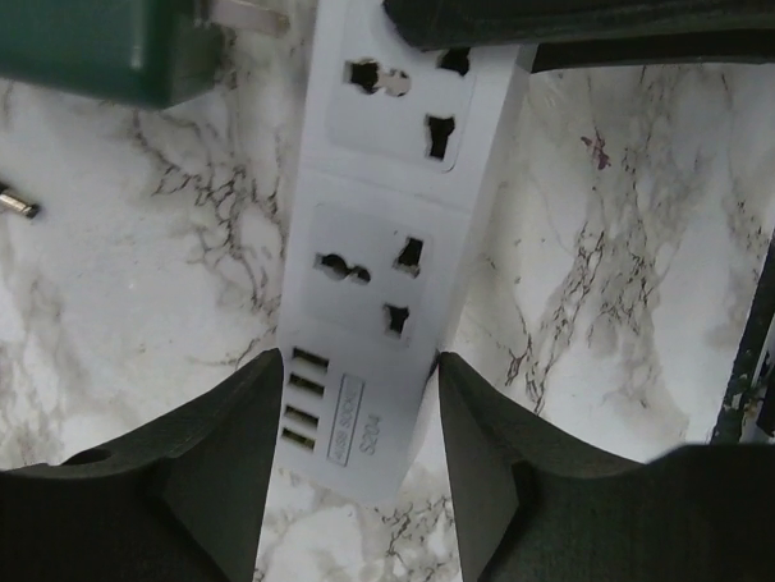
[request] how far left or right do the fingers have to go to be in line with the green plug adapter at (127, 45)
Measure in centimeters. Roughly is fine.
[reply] 4 cm left
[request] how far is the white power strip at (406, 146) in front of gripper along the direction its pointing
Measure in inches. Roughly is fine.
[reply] Around 1 in
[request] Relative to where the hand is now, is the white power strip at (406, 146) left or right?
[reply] Right
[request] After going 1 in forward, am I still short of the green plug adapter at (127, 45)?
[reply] No
